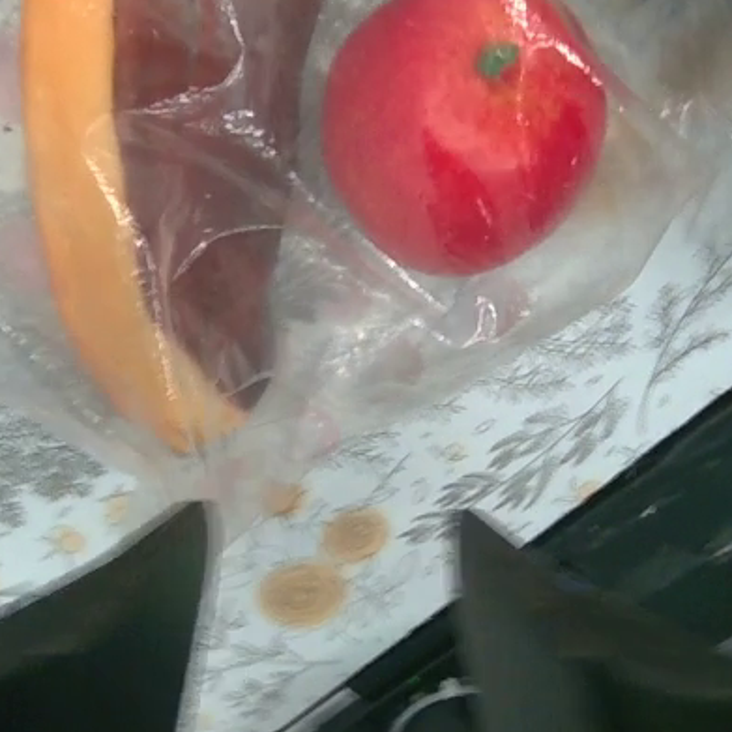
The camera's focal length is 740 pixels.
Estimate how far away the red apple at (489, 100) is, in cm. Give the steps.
Real size ≈ 6.3 cm
Opposite edges: (349, 208), (573, 36)
Size in pixels = √((573 - 349)² + (208 - 36)²) = 282 px
Distance = focal length × real size / size in pixels = 740 × 6.3 / 282 = 16.5 cm
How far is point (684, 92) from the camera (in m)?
0.245
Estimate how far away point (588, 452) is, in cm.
31.2
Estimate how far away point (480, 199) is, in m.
0.173
